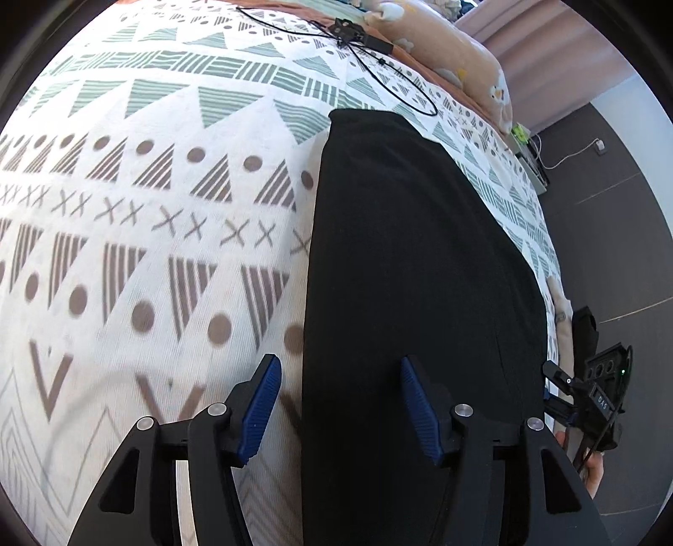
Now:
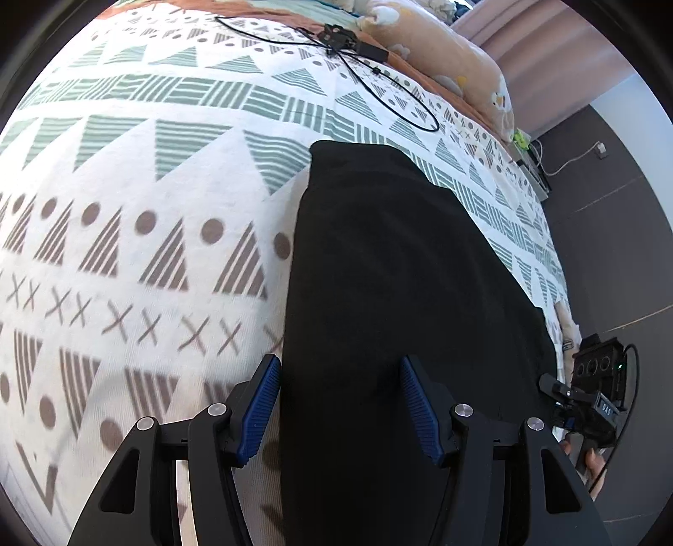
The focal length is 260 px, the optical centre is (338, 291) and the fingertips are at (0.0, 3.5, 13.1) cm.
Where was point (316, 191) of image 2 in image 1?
[335, 144]
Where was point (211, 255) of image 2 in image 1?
[252, 179]
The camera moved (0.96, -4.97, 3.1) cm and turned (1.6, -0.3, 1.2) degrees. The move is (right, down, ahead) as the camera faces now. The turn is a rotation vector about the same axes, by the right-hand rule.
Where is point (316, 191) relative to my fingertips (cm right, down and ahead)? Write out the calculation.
Same point in image 1: (335, 144)
Lens distortion: too large to triangulate
Depth by eye ≈ 15.1 cm
Right of the camera ≈ -1.3 cm
Down from the camera ≈ -6.2 cm
From the fingertips = (right, down, depth) − fingertips = (-1.3, -6.2, 15.1) − (0.0, 3.5, 13.1) = (-1.3, -9.7, 2.0) cm
Would the fingertips close on that exact spot? no
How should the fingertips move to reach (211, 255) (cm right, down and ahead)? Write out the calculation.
Same point in image 1: (252, 179)
Lens distortion: too large to triangulate
Depth by eye ≈ 12.6 cm
Right of the camera ≈ -6.7 cm
Down from the camera ≈ -1.9 cm
From the fingertips = (right, down, depth) − fingertips = (-6.7, -1.9, 12.6) − (0.0, 3.5, 13.1) = (-6.7, -5.4, -0.5) cm
Would the fingertips close on that exact spot? no
